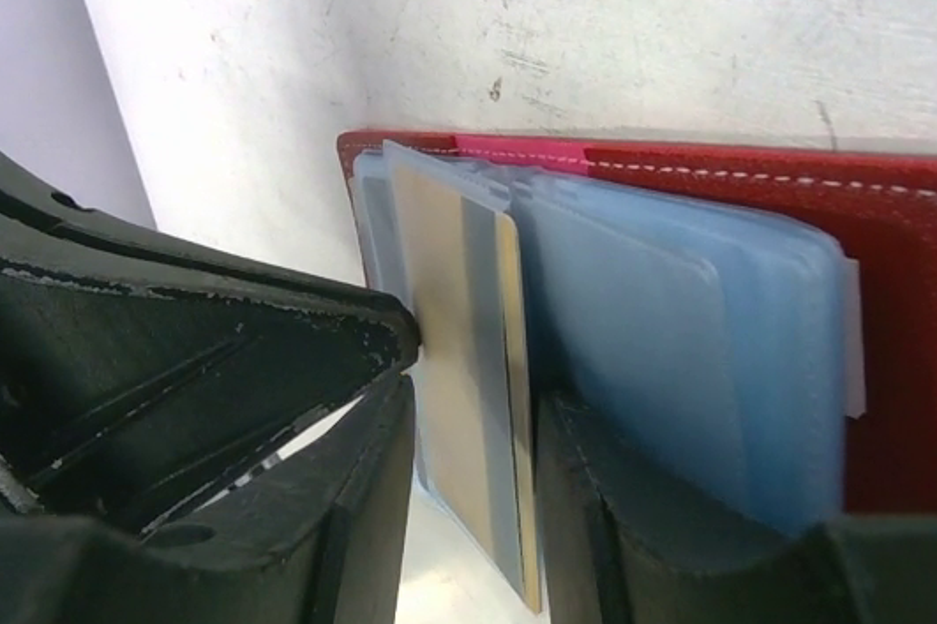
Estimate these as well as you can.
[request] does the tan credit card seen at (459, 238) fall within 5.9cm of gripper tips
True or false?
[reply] true
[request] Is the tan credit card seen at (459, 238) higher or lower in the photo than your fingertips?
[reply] higher
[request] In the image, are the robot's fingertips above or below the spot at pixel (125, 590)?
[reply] above
